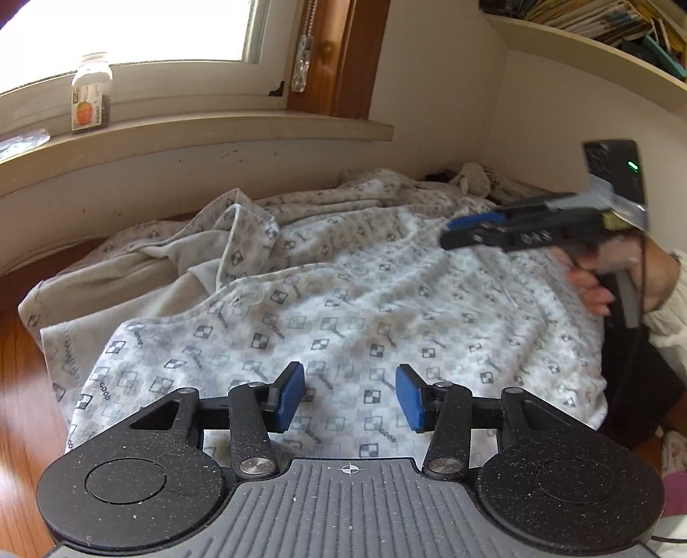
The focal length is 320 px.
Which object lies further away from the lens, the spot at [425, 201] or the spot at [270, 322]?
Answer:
That would be the spot at [425, 201].
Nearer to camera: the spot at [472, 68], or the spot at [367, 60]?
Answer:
It looks like the spot at [367, 60] is nearer.
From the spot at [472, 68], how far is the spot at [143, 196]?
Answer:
Best guess: 74.7 cm.
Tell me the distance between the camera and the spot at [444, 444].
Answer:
It's roughly 6.7 cm from the lens.
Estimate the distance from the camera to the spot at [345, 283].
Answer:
Its depth is about 23.6 cm.
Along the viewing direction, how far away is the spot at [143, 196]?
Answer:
Depth: 28.0 cm.
